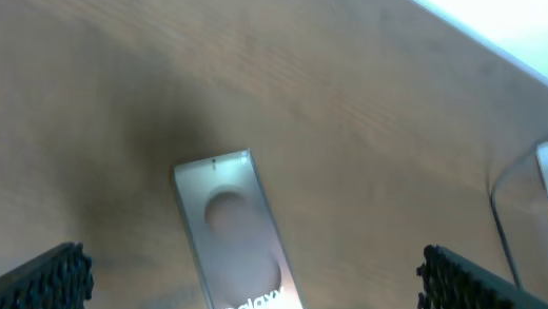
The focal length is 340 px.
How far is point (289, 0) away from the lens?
0.444m

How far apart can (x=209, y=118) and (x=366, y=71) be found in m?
0.248

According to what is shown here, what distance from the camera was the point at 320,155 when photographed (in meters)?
0.377

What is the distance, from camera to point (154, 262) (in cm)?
26.0

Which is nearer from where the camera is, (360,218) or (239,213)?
(239,213)

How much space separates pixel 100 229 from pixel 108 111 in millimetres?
98

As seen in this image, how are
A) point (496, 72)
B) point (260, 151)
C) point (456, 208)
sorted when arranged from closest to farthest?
point (260, 151) → point (456, 208) → point (496, 72)

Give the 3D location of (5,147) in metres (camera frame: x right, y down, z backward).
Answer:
(-0.194, -0.005, -0.238)

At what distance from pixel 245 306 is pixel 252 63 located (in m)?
0.243

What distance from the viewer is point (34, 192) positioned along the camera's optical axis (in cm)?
23.8

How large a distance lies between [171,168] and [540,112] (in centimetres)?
73.5

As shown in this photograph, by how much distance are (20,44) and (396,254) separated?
40.8cm

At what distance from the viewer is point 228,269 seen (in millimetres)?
281

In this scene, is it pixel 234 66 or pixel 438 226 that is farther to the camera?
pixel 438 226

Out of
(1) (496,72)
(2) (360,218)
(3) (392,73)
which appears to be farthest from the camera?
(1) (496,72)

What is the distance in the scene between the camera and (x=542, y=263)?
19.69 inches

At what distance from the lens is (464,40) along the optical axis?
25.22 inches

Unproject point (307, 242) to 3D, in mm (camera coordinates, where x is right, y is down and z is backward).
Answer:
(31, 83, -331)

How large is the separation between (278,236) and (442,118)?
1.110 feet

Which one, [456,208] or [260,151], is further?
[456,208]

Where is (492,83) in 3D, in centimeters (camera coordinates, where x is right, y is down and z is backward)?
(40.0, -13.0, -63.1)

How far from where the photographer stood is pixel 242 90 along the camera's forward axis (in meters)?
0.358

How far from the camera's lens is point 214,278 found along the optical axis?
0.900 feet
